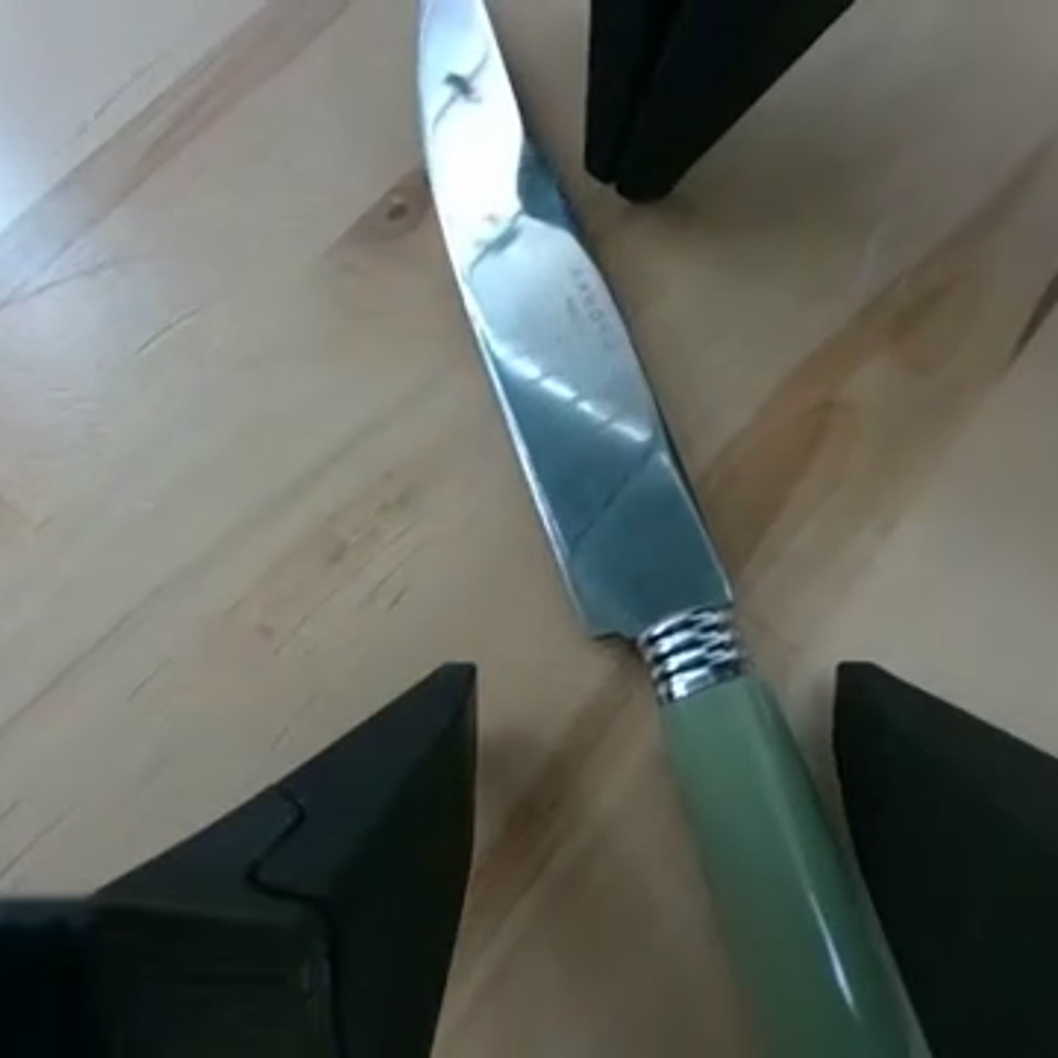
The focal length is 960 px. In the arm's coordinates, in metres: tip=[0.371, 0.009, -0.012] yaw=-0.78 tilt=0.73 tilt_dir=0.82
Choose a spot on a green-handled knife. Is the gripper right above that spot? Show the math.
Green-handled knife: at (627, 530)
Going straight down, the gripper lands at: (660, 703)
Offset right in the image ≈ -0.003 m
Offset up in the image ≈ 0.021 m
Image right, in the arm's axes = (cos(yaw), sin(yaw)) = (cos(-0.78), sin(-0.78)) = (0.711, -0.703)
Image up, in the arm's axes = (-sin(yaw), cos(yaw)) = (0.703, 0.711)
Move = offset right × image right + offset up × image up = -0.003 × (0.711, -0.703) + 0.021 × (0.703, 0.711) = (0.013, 0.017) m
New position = tip + move = (0.371, 0.009) + (0.013, 0.017) = (0.384, 0.026) m
Distance to move = √(0.013² + 0.017²) = 0.021 m
Lined up (within 0.02 m)? 0.021 ≥ 0.02, so no
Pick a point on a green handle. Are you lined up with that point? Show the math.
Green handle: at (815, 968)
Going straight down, the gripper lands at: (660, 703)
Offset right in the image ≈ 0.015 m
Offset up in the image ≈ -0.028 m
Image right, in the arm's axes = (cos(yaw), sin(yaw)) = (cos(-0.78), sin(-0.78)) = (0.711, -0.703)
Image up, in the arm's axes = (-sin(yaw), cos(yaw)) = (0.703, 0.711)
Move = offset right × image right + offset up × image up = 0.015 × (0.711, -0.703) + (-0.028) × (0.703, 0.711) = (-0.009, -0.030) m
New position = tip + move = (0.371, 0.009) + (-0.009, -0.030) = (0.362, -0.021) m
Distance to move = √((-0.009)² + (-0.030)²) = 0.031 m
Lined up (within 0.02 m)? 0.031 ≥ 0.02, so no
